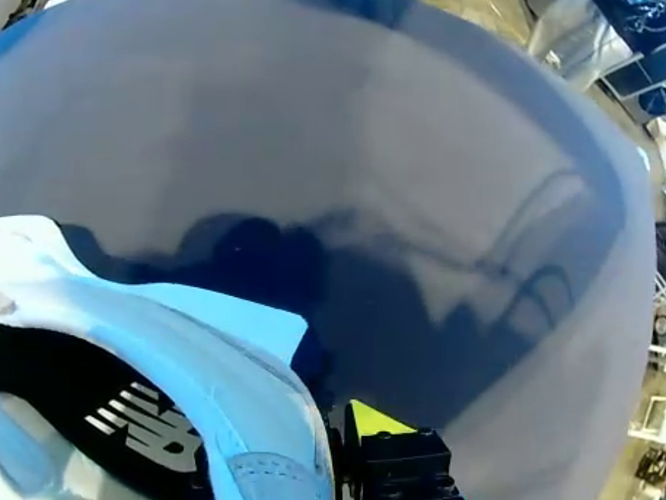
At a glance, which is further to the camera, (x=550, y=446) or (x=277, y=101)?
(x=550, y=446)

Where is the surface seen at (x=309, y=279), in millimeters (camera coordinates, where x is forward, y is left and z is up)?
(191, 15, -18)

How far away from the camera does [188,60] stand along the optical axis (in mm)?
188

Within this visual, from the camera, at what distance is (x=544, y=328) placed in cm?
23.2

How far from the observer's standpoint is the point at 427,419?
199mm

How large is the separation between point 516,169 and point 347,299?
0.196 metres

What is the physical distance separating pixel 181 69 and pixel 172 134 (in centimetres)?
6.1

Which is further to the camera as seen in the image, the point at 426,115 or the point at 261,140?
the point at 426,115

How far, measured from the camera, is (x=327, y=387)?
0.612ft

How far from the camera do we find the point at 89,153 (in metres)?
0.167

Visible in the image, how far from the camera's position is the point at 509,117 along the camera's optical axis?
0.245m

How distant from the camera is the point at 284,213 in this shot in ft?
0.631

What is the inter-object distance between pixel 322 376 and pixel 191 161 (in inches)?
6.53

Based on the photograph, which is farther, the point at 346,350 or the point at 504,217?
the point at 504,217

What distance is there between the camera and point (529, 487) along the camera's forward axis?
22.0 centimetres

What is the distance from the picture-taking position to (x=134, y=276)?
16.8cm

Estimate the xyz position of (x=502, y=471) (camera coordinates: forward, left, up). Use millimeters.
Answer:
(212, -172, -212)

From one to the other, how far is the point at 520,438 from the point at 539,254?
0.179 meters

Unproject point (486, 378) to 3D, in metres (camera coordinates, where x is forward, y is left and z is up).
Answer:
(0.213, -0.126, -0.101)

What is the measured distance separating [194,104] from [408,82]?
0.546 ft

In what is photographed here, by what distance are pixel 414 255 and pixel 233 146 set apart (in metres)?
0.143
